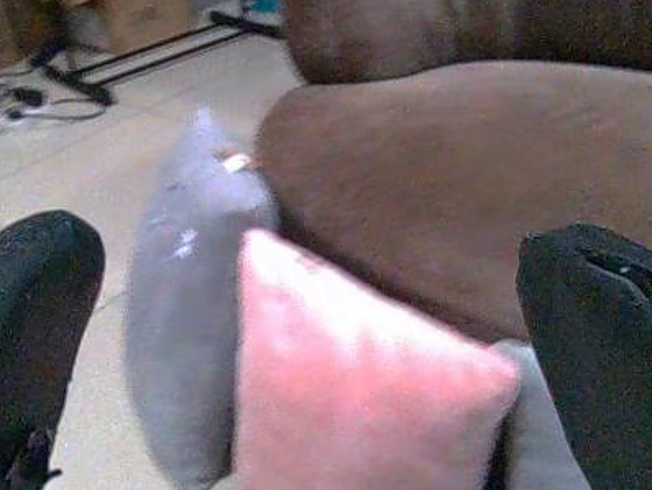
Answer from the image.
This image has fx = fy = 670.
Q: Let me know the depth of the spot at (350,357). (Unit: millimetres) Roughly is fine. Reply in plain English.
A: From the lens, the spot at (350,357) is about 515mm away.
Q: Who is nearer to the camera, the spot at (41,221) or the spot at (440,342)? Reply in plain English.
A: Weighing the spot at (41,221) against the spot at (440,342) for camera distance, the nearer is the spot at (41,221).
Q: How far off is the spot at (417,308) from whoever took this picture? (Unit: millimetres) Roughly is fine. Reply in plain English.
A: The depth at the spot at (417,308) is 578mm.
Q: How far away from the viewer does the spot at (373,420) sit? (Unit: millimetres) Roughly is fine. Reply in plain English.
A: In camera coordinates, the spot at (373,420) has a depth of 499mm.
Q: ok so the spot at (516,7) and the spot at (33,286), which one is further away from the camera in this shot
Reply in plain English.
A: Comparing the spot at (33,286) and the spot at (516,7), the more distant object is the spot at (516,7).
